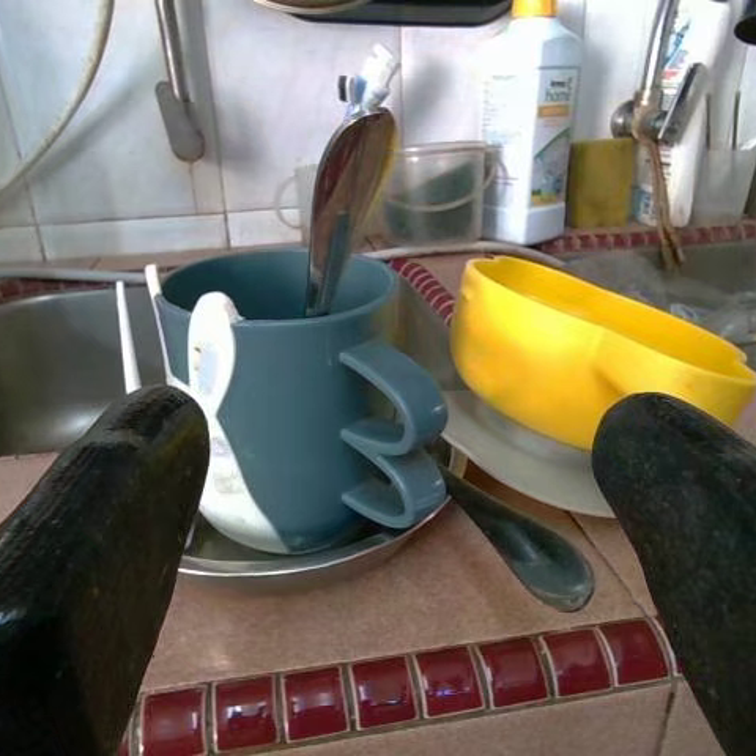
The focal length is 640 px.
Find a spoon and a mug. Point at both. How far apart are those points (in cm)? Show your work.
Spoon: at (548, 566), depth ≈ 16.3 cm
Mug: at (328, 460), depth ≈ 19.9 cm
Difference in the image plane ≈ 6.3 cm
Depth difference = 19.9 - 16.3 = 3.6 cm
Distance = √(difference in the image plane² + depth difference²) = √(6.3² + 3.6²) = 7.3 cm
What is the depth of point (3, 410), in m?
0.560
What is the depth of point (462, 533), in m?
0.239
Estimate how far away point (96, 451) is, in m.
0.076
